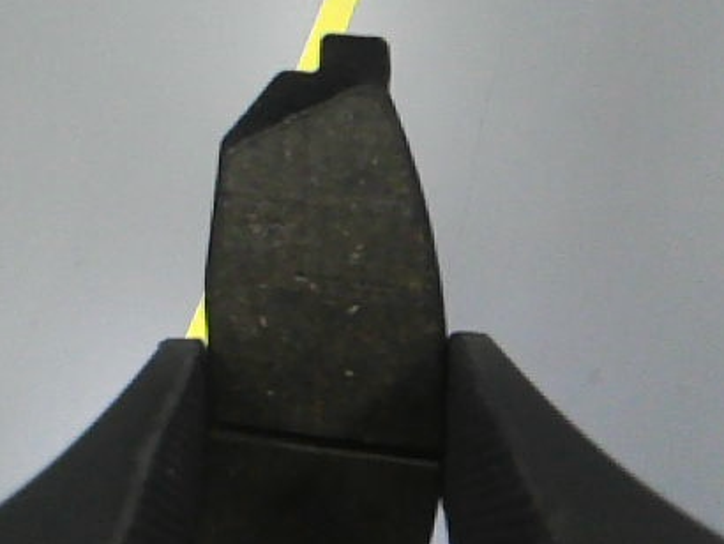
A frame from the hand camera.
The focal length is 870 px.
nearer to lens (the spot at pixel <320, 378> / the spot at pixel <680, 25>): The spot at pixel <320, 378>
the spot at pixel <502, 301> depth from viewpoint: 45.9 in
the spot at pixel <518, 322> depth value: 45.3 in
